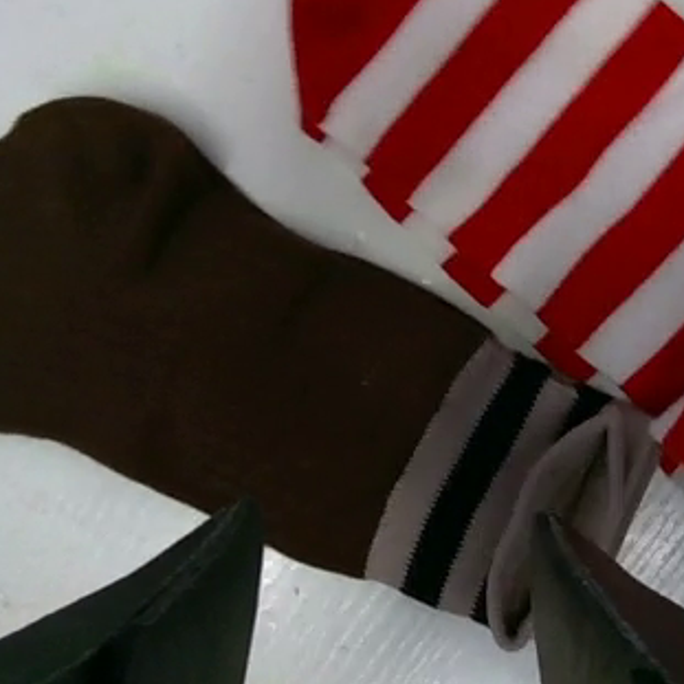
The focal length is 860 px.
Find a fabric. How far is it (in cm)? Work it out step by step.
Position in the image: (610, 172)
Opposite edges: (449, 245), (663, 3)
Size in the image = sqrt((663 - 449)^2 + (245 - 3)^2) = 323 px
Actual size ≈ 8.1 cm
Distance from the camera = focal length * actual size / size in the image = 860 * 8.1 / 323 = 21.6 cm
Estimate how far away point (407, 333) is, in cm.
22.4
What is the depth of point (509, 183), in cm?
22.1
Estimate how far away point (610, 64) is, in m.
0.216
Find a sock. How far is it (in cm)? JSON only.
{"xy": [67, 282], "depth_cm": 23.5}
